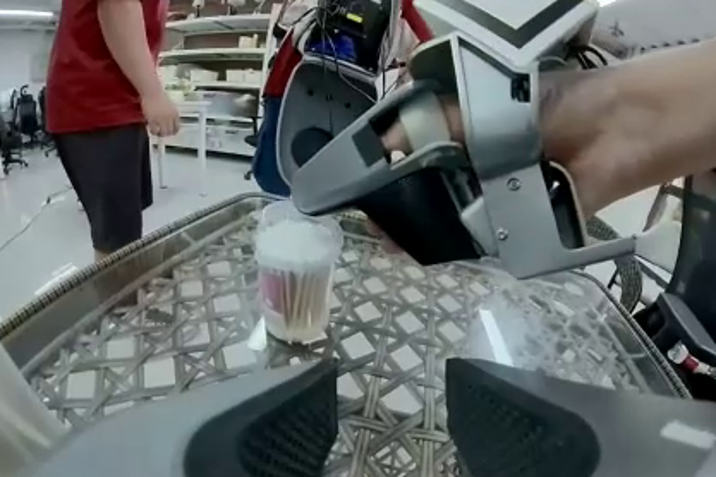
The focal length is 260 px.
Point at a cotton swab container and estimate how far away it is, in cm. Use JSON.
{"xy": [297, 247], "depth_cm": 16.5}
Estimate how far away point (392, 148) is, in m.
0.14
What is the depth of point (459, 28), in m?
0.11
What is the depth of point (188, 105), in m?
1.48
